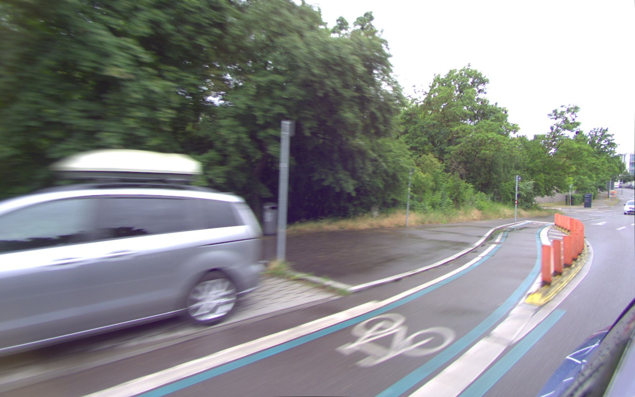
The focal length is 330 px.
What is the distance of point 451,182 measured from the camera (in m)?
22.7

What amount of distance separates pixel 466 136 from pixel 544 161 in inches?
355

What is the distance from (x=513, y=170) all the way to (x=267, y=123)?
2646 centimetres

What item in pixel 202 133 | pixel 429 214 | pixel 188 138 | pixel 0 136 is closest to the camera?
pixel 0 136

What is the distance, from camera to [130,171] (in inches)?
150

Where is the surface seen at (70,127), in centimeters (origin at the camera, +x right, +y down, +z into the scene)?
(-509, -135, 689)

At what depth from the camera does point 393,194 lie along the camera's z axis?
1493 cm

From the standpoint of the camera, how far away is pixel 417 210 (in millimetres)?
17546

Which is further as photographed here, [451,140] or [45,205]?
[451,140]

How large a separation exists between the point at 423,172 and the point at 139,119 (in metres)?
14.5

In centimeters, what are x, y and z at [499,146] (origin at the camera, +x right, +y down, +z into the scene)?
(1428, -359, 2515)

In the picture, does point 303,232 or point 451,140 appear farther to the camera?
point 451,140

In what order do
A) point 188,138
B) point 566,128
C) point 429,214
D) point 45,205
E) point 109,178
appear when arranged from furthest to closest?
point 566,128 → point 429,214 → point 188,138 → point 109,178 → point 45,205

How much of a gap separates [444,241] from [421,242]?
1133mm

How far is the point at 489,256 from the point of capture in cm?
833

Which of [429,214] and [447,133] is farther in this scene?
[447,133]

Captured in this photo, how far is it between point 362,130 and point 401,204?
7.32 meters

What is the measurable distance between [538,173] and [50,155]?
3590 cm

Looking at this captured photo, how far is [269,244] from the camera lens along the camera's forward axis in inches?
347

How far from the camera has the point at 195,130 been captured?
946cm

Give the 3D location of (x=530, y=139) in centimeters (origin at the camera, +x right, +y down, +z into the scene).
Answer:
(2243, -546, 3393)

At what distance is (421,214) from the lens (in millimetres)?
17219

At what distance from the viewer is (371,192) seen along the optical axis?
49.9ft
